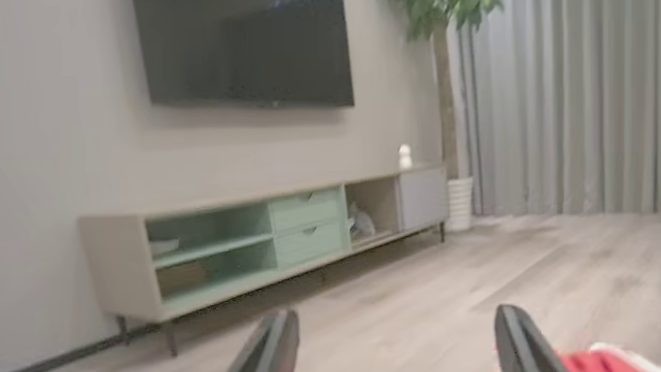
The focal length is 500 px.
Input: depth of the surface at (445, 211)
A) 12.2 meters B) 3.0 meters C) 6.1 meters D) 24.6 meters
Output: B
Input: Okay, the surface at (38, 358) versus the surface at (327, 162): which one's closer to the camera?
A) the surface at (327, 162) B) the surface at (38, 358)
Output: B
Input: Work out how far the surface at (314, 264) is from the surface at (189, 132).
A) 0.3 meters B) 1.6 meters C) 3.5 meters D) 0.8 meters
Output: D
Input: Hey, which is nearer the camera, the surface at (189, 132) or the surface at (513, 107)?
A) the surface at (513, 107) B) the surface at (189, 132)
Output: B
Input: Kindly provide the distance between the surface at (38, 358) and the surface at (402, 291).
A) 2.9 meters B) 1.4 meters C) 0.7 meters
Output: B
